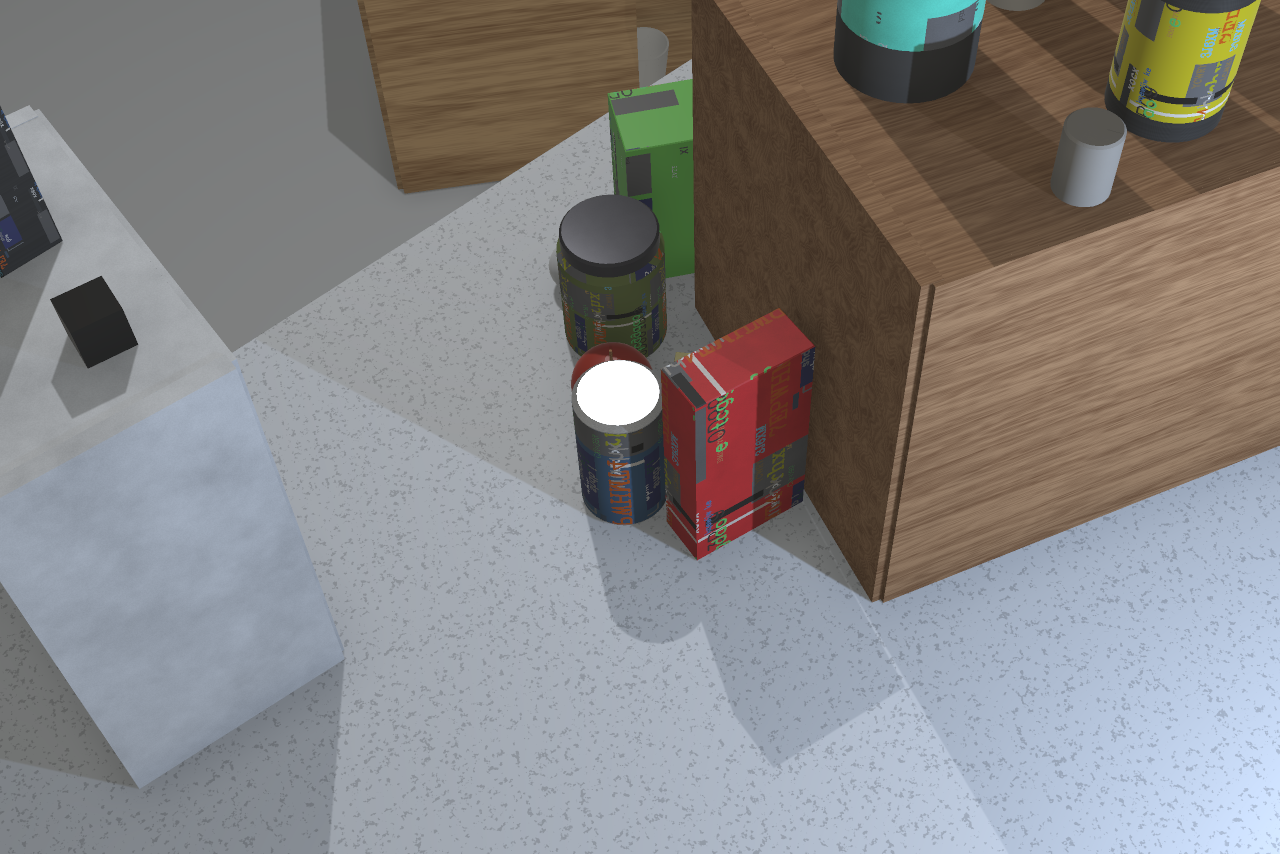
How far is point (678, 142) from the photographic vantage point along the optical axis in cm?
122.5

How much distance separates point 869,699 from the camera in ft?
3.61

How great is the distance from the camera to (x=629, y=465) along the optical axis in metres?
1.13

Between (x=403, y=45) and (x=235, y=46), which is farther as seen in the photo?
(x=235, y=46)

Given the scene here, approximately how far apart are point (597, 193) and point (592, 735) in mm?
524

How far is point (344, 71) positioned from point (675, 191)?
1.57 m

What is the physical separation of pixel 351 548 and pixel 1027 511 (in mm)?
495

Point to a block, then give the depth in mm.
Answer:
[94,321], 859 mm

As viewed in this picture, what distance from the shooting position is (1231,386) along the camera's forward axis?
1.11 metres

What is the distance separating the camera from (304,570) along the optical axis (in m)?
1.03

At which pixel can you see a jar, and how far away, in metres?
[612,274], 1.199 metres

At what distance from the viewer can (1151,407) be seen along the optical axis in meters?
1.09

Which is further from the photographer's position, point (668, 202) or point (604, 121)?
point (604, 121)

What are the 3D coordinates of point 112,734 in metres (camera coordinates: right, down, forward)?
(-0.337, 0.197, 1.020)

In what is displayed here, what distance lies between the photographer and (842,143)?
950 mm

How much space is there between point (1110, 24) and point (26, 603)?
2.428 ft

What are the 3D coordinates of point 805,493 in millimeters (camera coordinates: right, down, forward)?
(125, 50, 1206)

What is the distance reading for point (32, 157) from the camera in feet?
3.23

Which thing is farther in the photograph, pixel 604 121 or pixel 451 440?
pixel 604 121
